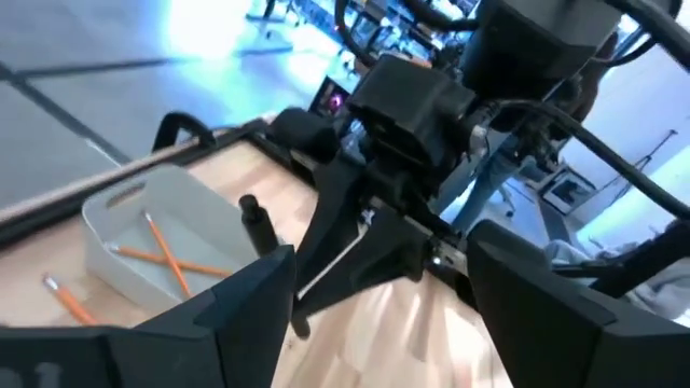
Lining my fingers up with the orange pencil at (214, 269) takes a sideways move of 18.5 cm left.
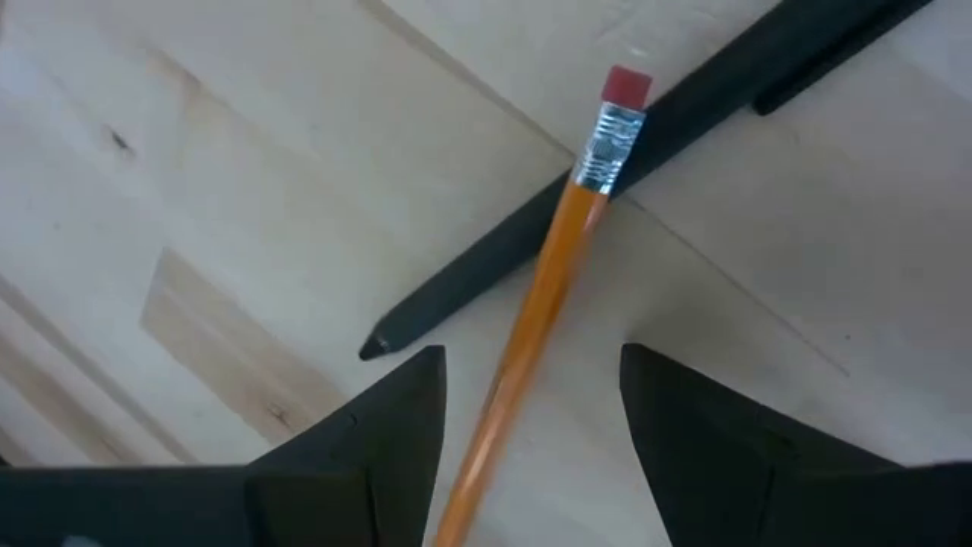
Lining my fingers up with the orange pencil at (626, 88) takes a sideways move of 1.2 cm right.
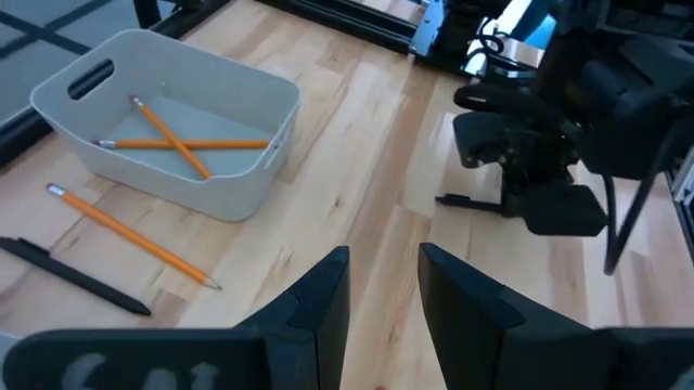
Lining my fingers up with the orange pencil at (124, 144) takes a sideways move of 24.2 cm left.
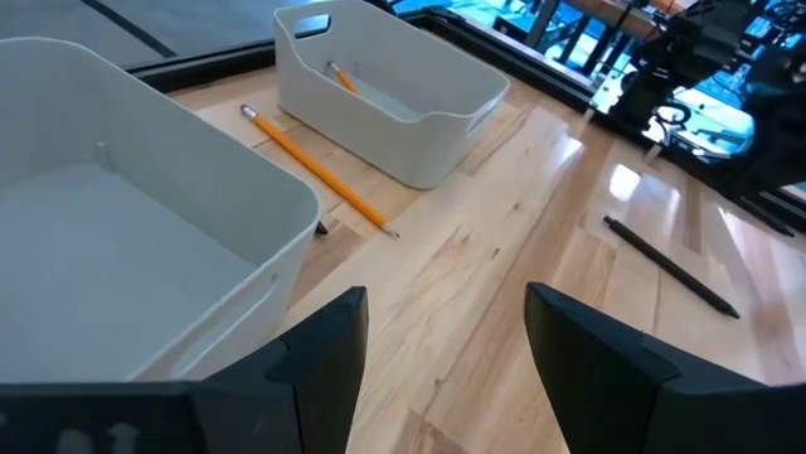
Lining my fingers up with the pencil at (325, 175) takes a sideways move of 7.7 cm left.
